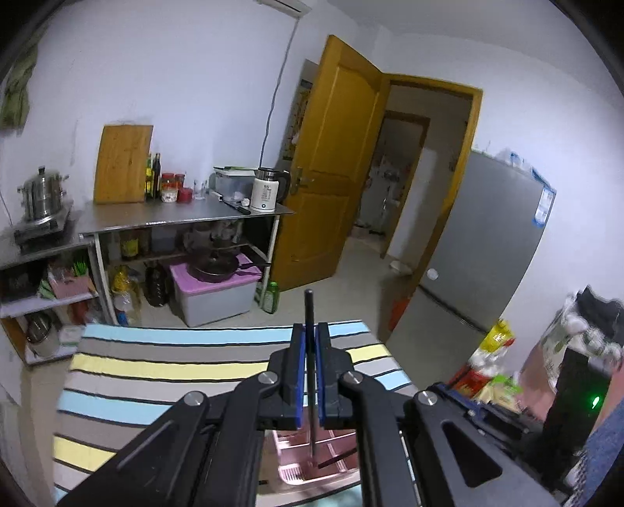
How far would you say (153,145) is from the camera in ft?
3.343

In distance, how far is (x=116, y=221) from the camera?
0.793 meters

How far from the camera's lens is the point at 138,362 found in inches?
14.22

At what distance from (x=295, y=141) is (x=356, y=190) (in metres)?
0.771

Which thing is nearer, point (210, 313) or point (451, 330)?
point (451, 330)

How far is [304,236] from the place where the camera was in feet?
5.844

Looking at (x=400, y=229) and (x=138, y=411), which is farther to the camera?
(x=400, y=229)

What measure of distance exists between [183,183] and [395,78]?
6.019ft

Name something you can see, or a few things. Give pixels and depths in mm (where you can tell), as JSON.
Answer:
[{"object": "striped cloth", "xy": [175, 366], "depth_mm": 389}, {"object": "pink organizer tray", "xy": [296, 454]}, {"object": "thin black rod-like utensil", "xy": [310, 350]}]

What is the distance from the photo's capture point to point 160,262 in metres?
1.325

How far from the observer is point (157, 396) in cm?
31.3

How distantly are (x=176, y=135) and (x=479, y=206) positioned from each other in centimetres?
165.1

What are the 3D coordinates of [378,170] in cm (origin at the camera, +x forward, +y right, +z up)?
(357.4, 114.3, 158.8)

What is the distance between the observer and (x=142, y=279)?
1.264 meters

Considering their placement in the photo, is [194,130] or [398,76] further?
[398,76]

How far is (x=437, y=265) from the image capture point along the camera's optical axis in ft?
3.593

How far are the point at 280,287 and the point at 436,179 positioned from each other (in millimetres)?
2197

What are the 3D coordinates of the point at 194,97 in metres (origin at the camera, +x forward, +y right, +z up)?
(1.024, -0.673, 0.999)
